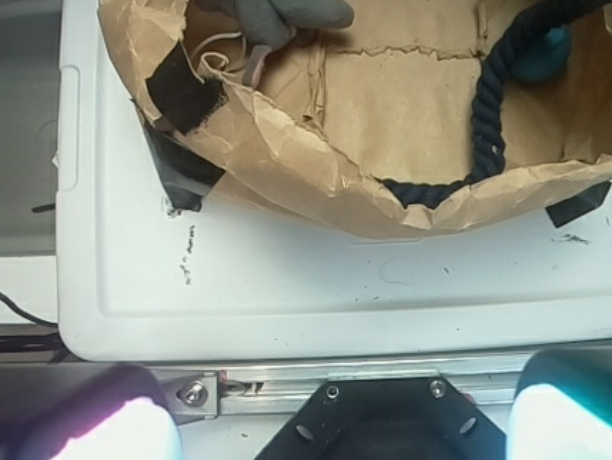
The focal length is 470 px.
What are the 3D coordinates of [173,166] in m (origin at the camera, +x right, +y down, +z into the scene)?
(-0.060, -0.028, 0.212)

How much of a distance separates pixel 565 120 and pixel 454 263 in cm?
11.3

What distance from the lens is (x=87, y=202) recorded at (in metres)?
0.302

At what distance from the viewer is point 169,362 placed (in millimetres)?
295

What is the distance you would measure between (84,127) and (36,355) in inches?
6.06

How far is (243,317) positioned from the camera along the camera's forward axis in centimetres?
29.0

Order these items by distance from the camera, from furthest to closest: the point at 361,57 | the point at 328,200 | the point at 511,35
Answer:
the point at 361,57 → the point at 511,35 → the point at 328,200

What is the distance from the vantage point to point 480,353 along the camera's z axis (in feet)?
0.912

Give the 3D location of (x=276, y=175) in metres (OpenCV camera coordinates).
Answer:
(-0.011, -0.021, 0.178)

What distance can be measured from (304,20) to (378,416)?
228 millimetres

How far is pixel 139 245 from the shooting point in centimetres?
29.9

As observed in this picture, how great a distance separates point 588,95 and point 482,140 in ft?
0.222

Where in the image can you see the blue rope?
(497,93)

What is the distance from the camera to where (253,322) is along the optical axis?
289 millimetres

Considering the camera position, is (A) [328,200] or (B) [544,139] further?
(B) [544,139]

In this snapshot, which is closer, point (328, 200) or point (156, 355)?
point (328, 200)

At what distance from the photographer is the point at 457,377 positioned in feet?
0.909

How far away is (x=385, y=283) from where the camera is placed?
28.6 centimetres
